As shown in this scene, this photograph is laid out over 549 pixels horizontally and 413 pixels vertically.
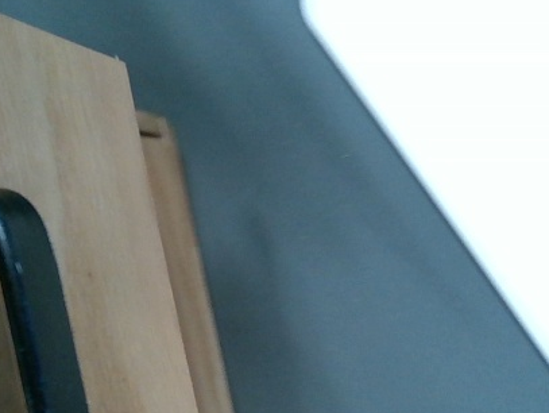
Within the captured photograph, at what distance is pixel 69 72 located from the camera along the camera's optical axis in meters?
0.213

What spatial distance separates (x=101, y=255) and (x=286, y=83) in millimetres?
226

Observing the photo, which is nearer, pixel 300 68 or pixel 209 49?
pixel 300 68

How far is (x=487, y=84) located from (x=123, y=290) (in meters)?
0.255

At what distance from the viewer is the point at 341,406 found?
37.9 cm

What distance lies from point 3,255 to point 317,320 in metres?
0.293

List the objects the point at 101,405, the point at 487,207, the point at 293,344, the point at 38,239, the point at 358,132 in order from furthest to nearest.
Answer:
the point at 293,344, the point at 358,132, the point at 487,207, the point at 101,405, the point at 38,239

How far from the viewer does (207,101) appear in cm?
41.0

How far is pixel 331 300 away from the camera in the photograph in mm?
379

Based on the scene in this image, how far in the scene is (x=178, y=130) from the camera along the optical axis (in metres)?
0.421

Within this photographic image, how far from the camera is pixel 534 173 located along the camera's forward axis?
1.060 ft

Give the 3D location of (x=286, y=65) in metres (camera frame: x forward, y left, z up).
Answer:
(0.384, -0.009, 0.101)

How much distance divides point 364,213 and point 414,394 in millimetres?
132

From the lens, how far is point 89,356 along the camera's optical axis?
7.13 inches

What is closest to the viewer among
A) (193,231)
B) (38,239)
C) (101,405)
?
(38,239)

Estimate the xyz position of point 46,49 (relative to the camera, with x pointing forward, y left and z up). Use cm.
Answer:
(20.5, 8.9, 6.1)

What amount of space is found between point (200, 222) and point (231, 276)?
50mm

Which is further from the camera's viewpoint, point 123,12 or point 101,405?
point 123,12

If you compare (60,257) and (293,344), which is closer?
(60,257)

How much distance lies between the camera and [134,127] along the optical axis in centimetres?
24.2

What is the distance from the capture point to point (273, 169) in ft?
1.286

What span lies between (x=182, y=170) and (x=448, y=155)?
0.203 meters

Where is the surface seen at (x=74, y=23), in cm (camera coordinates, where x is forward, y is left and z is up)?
(45.3, 17.1, 15.6)
